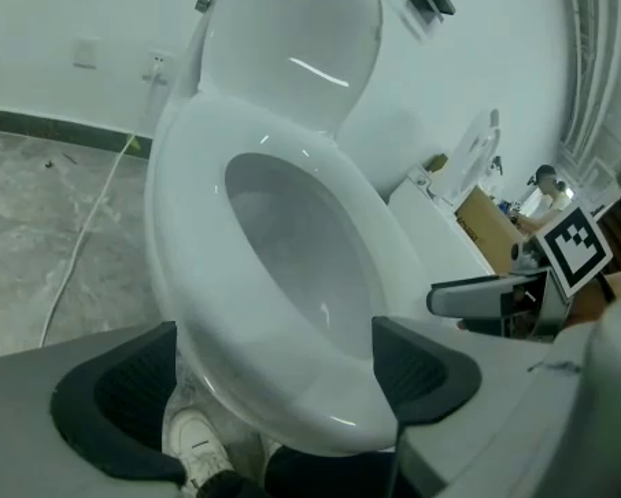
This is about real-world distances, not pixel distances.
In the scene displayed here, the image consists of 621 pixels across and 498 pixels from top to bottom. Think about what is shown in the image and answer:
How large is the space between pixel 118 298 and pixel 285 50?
612mm

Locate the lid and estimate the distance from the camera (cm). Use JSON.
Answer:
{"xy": [289, 28], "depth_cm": 23.9}

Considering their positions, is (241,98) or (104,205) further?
(104,205)

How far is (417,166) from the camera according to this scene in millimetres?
883

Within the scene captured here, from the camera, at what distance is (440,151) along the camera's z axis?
1146mm

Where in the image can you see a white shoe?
[196, 445]

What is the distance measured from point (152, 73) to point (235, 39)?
16.20 inches

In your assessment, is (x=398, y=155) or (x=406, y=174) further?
(x=406, y=174)

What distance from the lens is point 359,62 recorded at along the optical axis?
33.7cm

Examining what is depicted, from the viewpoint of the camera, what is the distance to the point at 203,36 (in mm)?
190

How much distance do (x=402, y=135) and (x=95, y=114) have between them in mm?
1324

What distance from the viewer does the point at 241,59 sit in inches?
9.61

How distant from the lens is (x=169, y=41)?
0.31 metres

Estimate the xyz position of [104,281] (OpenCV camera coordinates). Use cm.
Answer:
(-44.4, 9.5, 32.8)

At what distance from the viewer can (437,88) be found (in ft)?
2.50

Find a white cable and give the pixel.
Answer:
[87, 222]

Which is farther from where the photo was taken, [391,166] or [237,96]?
[391,166]

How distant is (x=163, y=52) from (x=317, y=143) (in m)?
0.55

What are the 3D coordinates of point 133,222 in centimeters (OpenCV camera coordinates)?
(-48.3, -5.5, 44.2)

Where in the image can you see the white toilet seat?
(198, 275)

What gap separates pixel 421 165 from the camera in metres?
1.19
